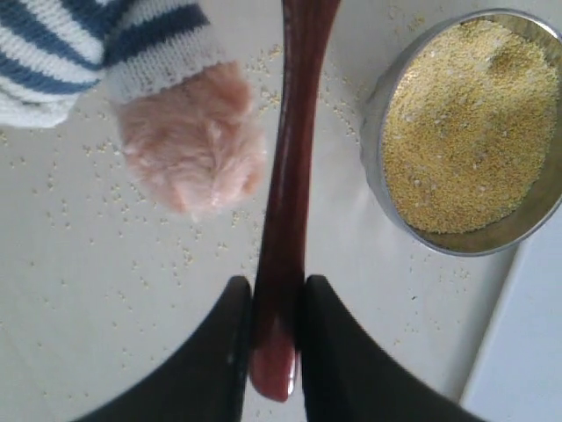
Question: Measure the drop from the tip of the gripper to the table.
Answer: About 16.3 cm

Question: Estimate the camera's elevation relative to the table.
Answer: About 26.9 cm

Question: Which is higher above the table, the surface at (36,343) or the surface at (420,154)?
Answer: The surface at (420,154)

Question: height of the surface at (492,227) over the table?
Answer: About 4.8 cm

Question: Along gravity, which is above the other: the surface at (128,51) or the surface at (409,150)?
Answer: The surface at (128,51)

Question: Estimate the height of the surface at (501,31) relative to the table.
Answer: About 5.2 cm

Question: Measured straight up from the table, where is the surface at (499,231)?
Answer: About 5.3 cm

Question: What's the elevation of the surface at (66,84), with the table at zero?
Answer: About 10.7 cm

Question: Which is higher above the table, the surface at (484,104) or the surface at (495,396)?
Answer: The surface at (484,104)

